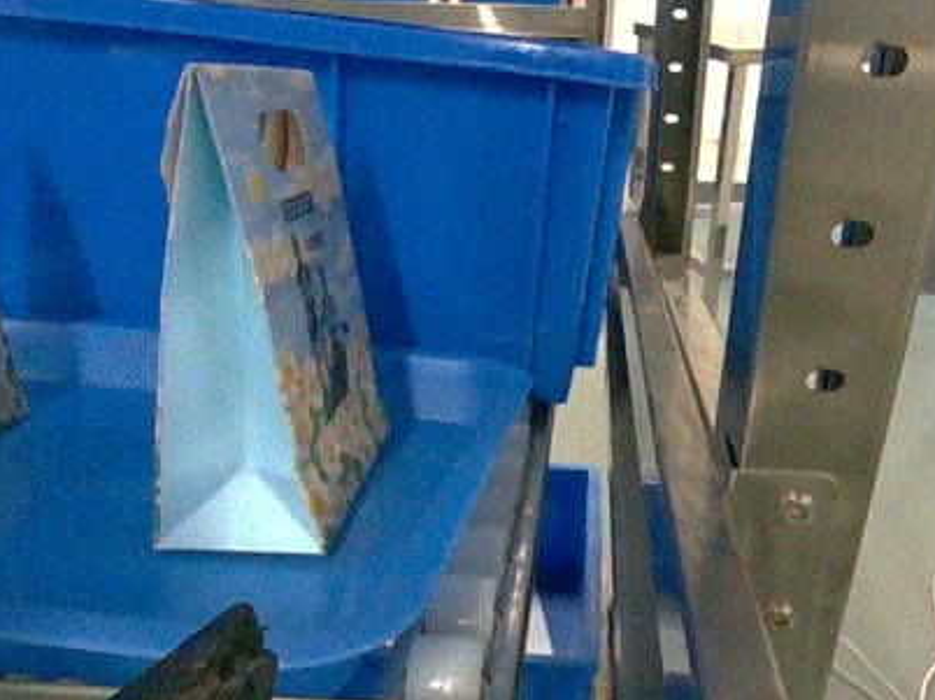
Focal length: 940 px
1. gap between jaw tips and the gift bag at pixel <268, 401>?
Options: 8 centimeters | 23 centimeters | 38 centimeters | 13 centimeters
23 centimeters
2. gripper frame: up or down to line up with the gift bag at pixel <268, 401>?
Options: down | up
down
